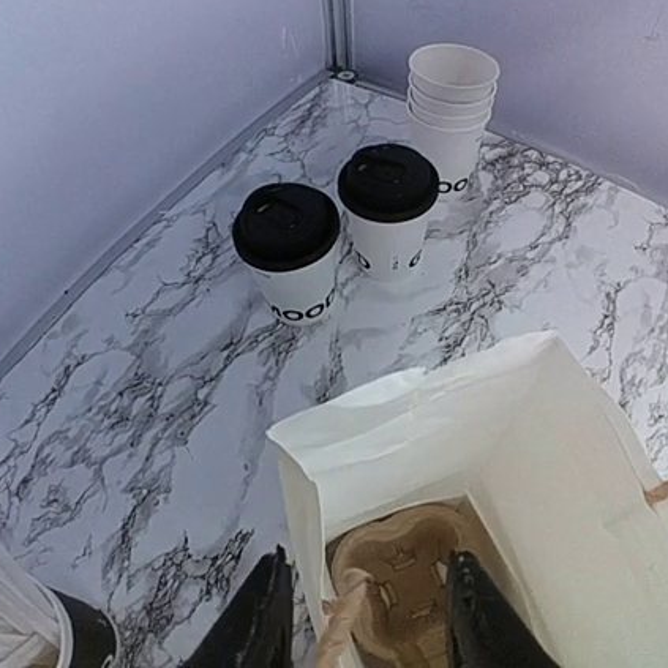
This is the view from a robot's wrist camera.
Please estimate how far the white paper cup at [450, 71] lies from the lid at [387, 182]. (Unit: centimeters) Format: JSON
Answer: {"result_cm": 15.9}
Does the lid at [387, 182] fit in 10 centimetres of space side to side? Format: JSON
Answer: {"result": true}
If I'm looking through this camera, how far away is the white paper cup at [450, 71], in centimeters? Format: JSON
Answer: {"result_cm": 50.2}
